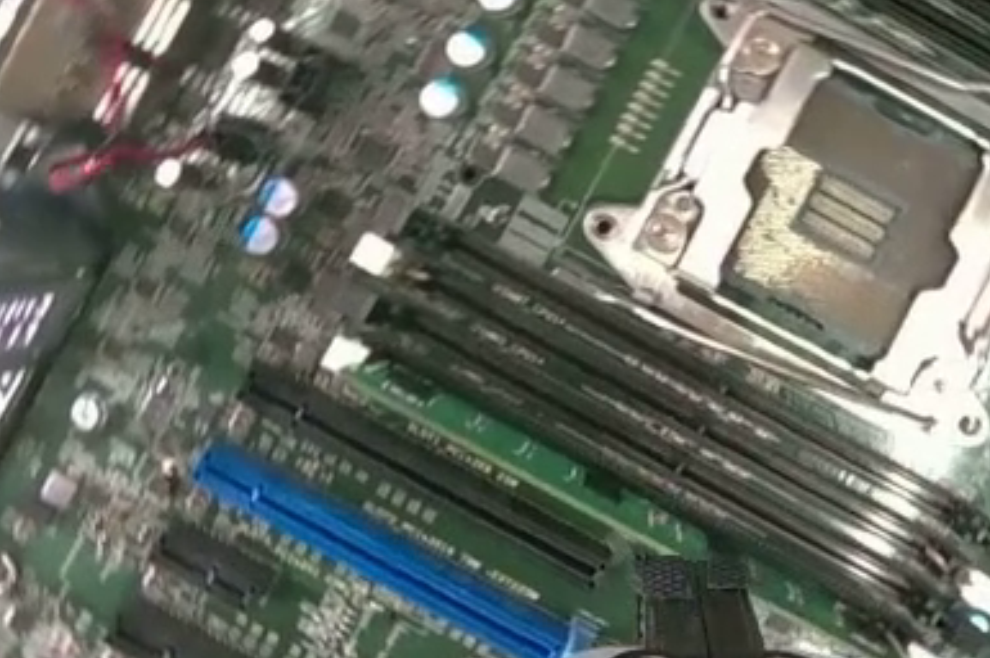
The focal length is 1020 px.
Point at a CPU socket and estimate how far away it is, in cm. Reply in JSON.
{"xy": [855, 206], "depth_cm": 22.9}
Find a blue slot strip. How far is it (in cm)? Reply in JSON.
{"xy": [322, 525], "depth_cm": 22.1}
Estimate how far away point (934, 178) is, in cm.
23.0
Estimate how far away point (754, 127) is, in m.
0.224
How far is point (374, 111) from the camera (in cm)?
23.1
